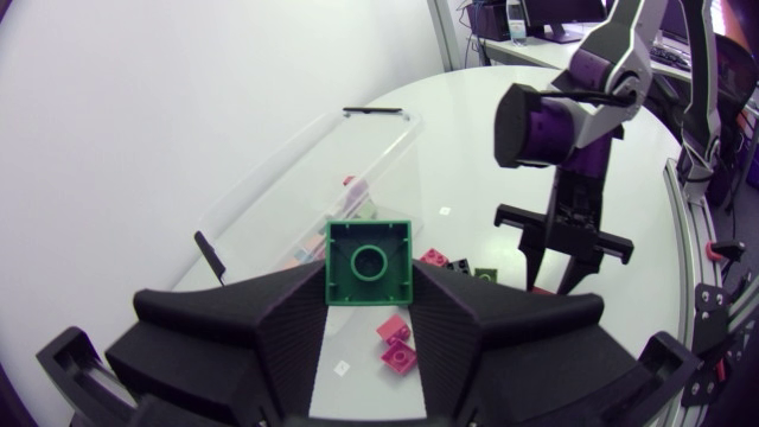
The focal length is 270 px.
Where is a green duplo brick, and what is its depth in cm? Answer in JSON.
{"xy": [368, 243], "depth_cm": 9.9}
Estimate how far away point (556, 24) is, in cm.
86.2
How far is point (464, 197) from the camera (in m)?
0.43
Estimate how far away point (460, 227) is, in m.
0.39
